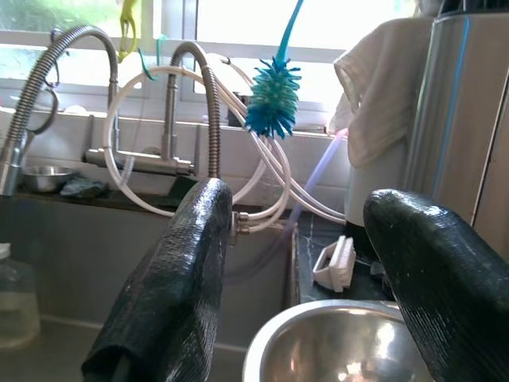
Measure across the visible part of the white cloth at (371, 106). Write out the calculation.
Actual size ≈ 15.3 cm
Endpoints: (361, 166), (387, 22)
Apparent size = sqrt((387 - 361)^2 + (166 - 22)^2) = 146 px
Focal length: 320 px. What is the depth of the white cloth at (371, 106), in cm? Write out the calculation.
Depth = focal length * actual size / apparent size = 320 * 15.3 / 146 = 33.5 cm
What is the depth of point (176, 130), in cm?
49.8
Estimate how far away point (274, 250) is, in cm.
46.7
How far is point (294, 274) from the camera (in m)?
0.32
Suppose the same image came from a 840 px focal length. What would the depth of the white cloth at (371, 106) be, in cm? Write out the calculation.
Depth = focal length * actual size / apparent size = 840 * 15.3 / 146 = 88.0 cm
